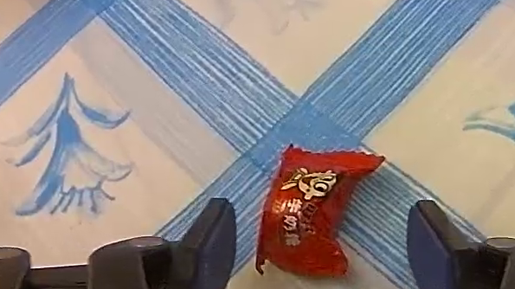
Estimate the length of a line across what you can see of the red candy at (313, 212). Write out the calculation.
True size: about 3.5 cm
Edge pixels: (293, 273), (333, 152)
Size in pixels = sqrt((333 - 293)^2 + (273 - 152)^2) = 127 px
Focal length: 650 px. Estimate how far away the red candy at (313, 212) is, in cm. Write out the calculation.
Depth = focal length * true size / size in pixels = 650 * 3.5 / 127 = 17.9 cm
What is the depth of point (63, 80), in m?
0.228
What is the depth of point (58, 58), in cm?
23.5
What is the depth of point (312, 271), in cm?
16.8
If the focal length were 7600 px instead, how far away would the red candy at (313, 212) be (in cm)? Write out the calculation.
Depth = focal length * true size / size in pixels = 7600 * 3.5 / 127 = 209.4 cm
